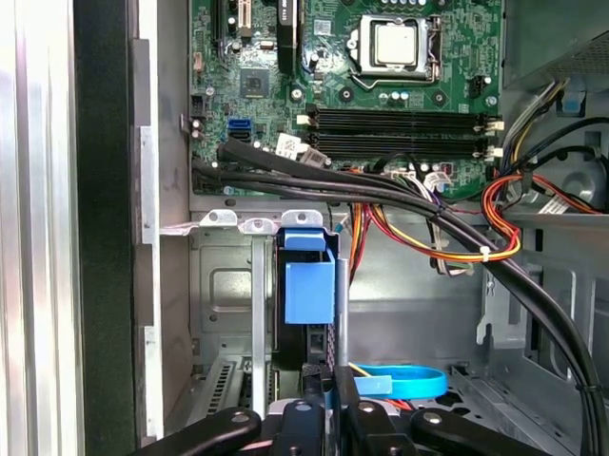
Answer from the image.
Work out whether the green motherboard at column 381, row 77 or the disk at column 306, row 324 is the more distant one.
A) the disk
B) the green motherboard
B
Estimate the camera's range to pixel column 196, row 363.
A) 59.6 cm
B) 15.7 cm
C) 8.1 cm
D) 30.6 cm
D
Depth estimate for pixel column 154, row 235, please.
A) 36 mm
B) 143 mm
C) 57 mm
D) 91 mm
B
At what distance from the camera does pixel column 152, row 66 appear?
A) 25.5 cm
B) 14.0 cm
B
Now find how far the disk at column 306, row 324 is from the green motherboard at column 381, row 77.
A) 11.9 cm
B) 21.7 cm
B
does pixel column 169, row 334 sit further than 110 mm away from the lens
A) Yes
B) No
A
